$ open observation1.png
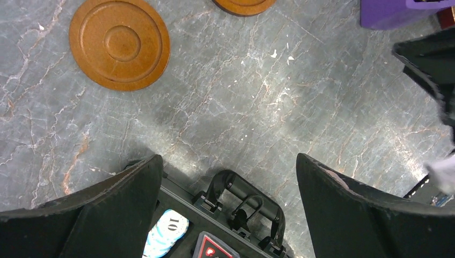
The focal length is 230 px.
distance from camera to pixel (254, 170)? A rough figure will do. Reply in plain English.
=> Roughly 345 millimeters.
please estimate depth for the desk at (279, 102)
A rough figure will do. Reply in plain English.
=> 332 millimeters, roughly.
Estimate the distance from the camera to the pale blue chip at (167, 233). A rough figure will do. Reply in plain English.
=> I'd say 287 millimeters.
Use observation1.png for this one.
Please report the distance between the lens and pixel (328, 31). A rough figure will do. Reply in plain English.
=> 327 millimeters, roughly.
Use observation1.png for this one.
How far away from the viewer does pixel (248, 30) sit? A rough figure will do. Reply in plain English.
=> 304 millimeters, roughly.
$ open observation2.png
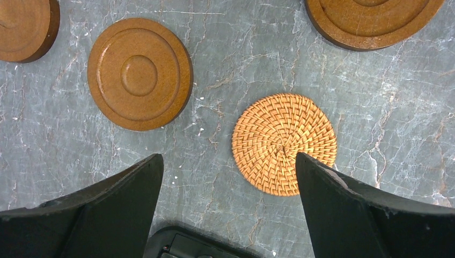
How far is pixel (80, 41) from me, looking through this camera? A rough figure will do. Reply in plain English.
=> Pixel (80, 41) sits about 246 millimeters away.
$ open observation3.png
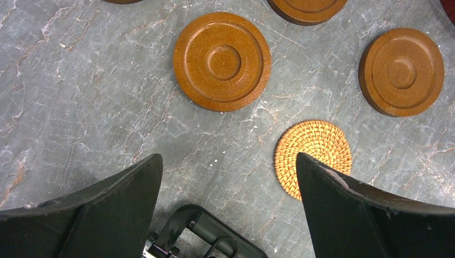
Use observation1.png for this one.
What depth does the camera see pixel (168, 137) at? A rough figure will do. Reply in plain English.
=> The depth is 310 millimeters.
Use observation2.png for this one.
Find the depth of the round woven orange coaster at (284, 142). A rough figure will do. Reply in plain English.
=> I'd say 221 millimeters.
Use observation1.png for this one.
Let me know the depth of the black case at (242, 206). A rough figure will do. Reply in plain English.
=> The depth is 348 millimeters.
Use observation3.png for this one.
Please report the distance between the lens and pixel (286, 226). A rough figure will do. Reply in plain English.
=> 282 millimeters from the camera.
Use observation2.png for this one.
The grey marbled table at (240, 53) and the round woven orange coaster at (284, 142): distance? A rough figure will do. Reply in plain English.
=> ~94 millimeters
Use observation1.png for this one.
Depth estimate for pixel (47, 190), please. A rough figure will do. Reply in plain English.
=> Approximately 291 millimeters.
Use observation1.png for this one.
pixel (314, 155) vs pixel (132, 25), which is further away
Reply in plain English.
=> Pixel (314, 155) sits farther back.
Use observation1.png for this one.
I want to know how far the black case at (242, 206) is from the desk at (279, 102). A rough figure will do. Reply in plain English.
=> roughly 163 millimeters
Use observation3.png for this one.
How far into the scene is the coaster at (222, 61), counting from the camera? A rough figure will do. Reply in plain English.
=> Its depth is about 262 millimeters.
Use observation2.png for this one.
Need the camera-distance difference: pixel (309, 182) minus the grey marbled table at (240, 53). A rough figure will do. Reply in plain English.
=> Looks like -99 millimeters.
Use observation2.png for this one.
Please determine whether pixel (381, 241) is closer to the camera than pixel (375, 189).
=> yep
